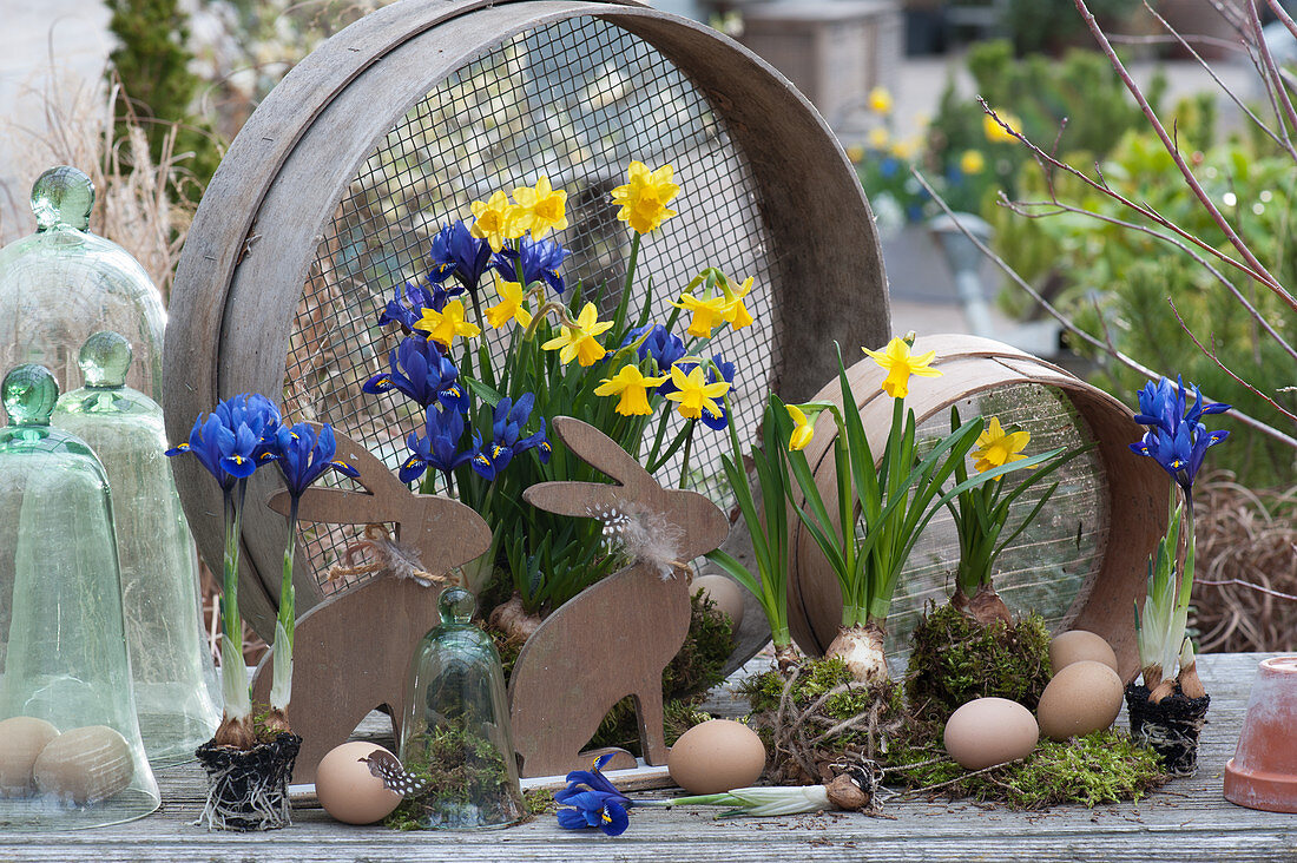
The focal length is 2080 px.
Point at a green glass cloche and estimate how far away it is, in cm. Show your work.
Location: (150, 553)
Endpoints: (103, 335), (189, 759)
Span in pixels = √((189 - 103)² + (759 - 335)²) = 433 px
Actual span ≈ 26.5 cm
Distance = focal length · actual span / span in pixels = 2080 · 26.5 / 433 = 127.3 cm
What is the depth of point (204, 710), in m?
1.292
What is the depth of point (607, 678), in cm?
121.4
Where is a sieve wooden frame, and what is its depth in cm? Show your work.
Location: (936, 397)
Endpoints: (807, 460), (1165, 509)
Span in pixels = √((1165 - 807)² + (509 - 460)²) = 361 px
Actual span ≈ 22.8 cm
Distance = focal length · actual span / span in pixels = 2080 · 22.8 / 361 = 131.4 cm
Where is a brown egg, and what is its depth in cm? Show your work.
Location: (85, 764)
Endpoints: (33, 775), (131, 756)
Span in pixels = √((131 - 33)² + (775 - 756)²) = 100 px
Actual span ≈ 5.5 cm
Distance = focal length · actual span / span in pixels = 2080 · 5.5 / 100 = 114.4 cm
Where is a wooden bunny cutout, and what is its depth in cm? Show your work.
Location: (607, 617)
Endpoints: (568, 770), (644, 468)
Span in pixels = √((644 - 568)² + (770 - 468)²) = 311 px
Actual span ≈ 18.0 cm
Distance = focal length · actual span / span in pixels = 2080 · 18.0 / 311 = 120.4 cm
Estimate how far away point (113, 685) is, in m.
1.161
